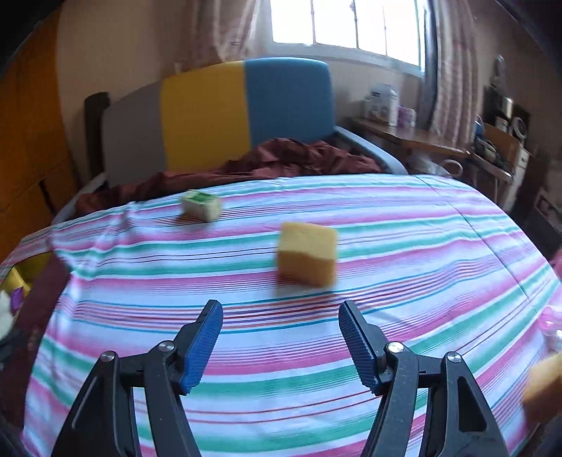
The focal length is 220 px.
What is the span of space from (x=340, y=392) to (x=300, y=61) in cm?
105.8

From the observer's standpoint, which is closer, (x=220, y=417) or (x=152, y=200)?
(x=220, y=417)

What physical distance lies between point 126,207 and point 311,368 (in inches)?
17.51

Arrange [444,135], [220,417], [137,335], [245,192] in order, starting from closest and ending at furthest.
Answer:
[220,417], [137,335], [245,192], [444,135]

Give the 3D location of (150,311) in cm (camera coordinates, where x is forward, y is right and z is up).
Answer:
(18.5, -13.2, -6.7)

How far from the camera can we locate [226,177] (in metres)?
0.420

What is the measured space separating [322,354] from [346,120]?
4.241 ft

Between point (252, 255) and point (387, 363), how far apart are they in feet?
0.659

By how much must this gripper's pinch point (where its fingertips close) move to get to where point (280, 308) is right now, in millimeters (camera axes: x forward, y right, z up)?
(63, -1, -21)

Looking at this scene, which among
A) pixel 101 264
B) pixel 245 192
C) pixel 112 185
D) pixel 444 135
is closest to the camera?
pixel 101 264

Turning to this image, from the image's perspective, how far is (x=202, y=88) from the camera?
681 millimetres

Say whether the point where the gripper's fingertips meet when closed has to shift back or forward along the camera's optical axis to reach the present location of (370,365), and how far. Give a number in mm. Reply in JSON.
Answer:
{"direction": "back", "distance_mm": 63}

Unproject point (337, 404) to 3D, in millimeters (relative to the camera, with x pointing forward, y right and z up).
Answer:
(120, 41, -114)

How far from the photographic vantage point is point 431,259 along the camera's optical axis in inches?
8.92

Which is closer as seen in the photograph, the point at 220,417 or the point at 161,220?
the point at 220,417

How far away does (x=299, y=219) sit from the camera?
0.303m

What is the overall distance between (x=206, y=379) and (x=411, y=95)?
1686mm

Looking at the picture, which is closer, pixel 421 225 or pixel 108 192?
pixel 421 225

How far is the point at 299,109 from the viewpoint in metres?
0.768

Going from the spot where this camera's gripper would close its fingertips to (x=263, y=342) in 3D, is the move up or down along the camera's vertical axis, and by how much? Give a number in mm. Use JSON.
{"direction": "down", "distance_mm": 43}

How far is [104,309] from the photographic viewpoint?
0.180m

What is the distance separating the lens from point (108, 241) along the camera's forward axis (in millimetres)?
289

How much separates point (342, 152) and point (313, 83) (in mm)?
431

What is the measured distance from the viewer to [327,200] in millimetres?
341

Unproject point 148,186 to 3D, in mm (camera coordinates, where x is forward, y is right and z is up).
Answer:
(408, -294, 133)

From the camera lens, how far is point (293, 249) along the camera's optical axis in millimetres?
204

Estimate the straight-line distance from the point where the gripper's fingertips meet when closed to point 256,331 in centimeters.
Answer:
6.3
